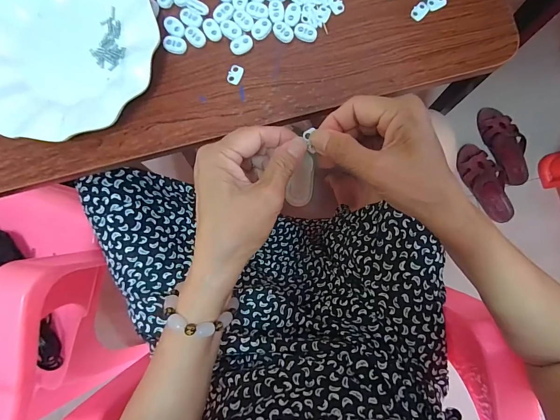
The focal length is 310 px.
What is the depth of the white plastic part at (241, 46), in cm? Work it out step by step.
Opposite edges: (230, 50), (252, 40)
Actual size ~ 2.4 cm
Apparent size = sqrt((252 - 230)**2 + (50 - 40)**2) = 24 px
Distance = focal length * actual size / apparent size = 310 * 2.4 / 24 = 31.0 cm
